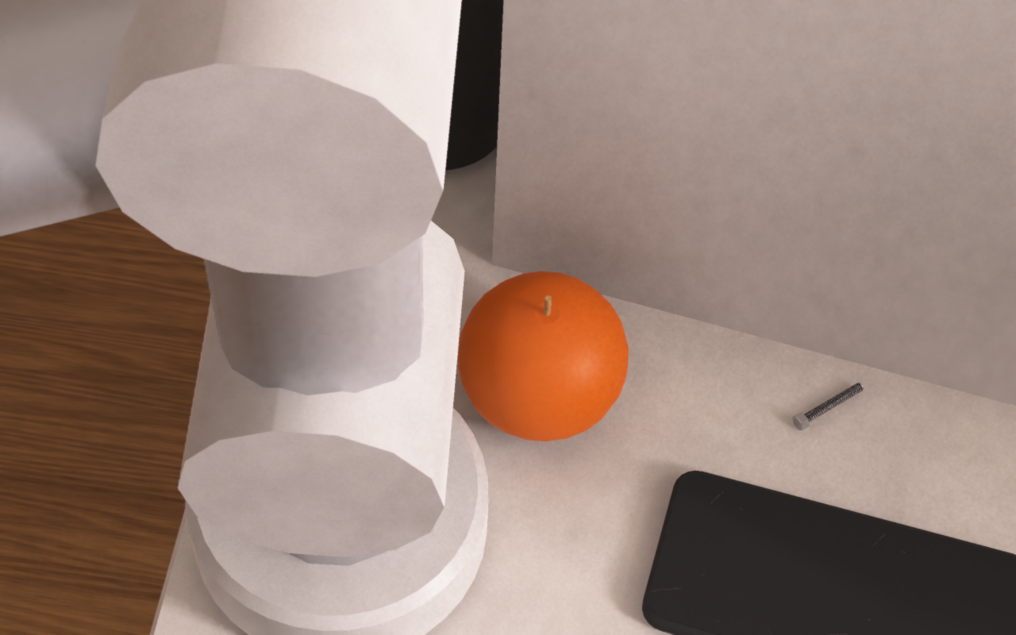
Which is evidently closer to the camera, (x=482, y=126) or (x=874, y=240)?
(x=874, y=240)

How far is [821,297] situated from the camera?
0.74 m

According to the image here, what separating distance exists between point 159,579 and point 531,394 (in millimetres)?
941

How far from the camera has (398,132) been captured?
17.55 inches

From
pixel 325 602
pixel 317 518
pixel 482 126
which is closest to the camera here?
pixel 317 518

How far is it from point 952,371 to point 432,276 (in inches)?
9.74

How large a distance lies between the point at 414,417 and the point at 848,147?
0.630ft

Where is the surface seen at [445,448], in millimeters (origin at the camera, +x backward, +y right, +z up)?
(-611, -20, -42)

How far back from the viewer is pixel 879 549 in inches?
28.26

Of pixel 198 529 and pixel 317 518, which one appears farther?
pixel 198 529

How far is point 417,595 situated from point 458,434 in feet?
0.22

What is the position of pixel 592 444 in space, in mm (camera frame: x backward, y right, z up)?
(-749, 34, -50)

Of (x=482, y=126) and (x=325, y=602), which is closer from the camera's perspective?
(x=325, y=602)

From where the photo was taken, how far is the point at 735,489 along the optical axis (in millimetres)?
730

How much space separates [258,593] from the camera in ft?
2.20

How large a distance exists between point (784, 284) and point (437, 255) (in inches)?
6.95

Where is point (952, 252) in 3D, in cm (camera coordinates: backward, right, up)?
(-69.8, 16.5, 2.4)

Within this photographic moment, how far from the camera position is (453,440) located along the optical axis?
0.71 meters

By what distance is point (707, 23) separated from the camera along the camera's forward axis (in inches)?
25.12

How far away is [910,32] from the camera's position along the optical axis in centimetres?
61.3

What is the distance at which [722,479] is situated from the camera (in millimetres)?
732

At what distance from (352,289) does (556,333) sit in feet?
0.60

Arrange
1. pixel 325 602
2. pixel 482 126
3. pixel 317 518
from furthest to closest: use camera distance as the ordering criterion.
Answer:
1. pixel 482 126
2. pixel 325 602
3. pixel 317 518
